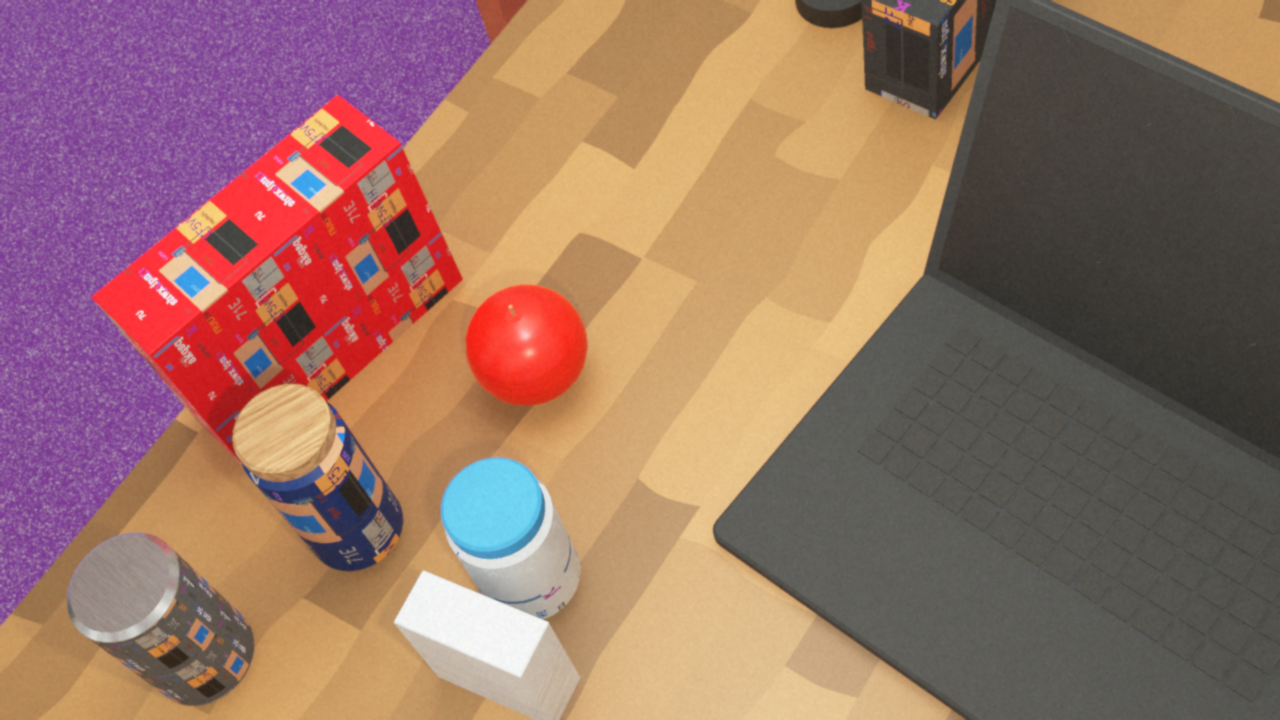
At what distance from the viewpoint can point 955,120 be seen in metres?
1.063

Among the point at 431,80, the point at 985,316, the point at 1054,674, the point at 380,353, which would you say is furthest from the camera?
the point at 431,80

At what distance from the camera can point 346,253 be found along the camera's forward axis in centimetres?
95.0

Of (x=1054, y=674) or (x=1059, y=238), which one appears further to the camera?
(x=1059, y=238)

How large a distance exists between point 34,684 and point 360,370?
0.289 metres

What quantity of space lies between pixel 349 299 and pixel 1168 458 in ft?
1.718

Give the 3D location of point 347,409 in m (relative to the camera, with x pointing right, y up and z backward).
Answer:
(-0.200, -0.034, -1.018)

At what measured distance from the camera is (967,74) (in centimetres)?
107.7

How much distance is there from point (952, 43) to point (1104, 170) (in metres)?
0.205

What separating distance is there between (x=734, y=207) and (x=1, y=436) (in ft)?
5.065

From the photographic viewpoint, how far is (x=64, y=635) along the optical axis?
0.963 m

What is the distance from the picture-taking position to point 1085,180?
867 mm

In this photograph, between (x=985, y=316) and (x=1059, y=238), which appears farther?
(x=985, y=316)

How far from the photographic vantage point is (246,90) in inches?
97.83

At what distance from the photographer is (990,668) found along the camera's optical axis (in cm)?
84.7

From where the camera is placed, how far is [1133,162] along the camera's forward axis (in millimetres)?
840

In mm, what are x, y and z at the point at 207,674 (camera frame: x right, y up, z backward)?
(-258, -188, -891)
